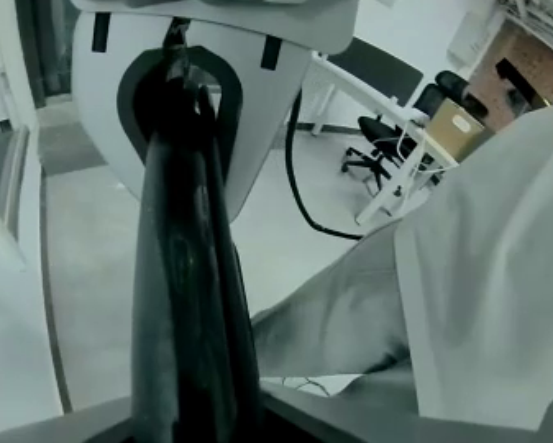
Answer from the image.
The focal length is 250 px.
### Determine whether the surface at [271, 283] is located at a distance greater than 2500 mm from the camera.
no

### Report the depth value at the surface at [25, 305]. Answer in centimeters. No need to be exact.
Somewhere near 50 cm.

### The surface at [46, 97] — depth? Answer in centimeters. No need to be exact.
I'd say 107 cm.

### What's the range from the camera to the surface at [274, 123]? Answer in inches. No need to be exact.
About 4 in from the camera.

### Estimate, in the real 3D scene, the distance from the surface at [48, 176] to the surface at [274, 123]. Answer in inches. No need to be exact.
I get 66 in.

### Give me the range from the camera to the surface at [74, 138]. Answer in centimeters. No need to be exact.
The camera is 115 cm from the surface at [74, 138].

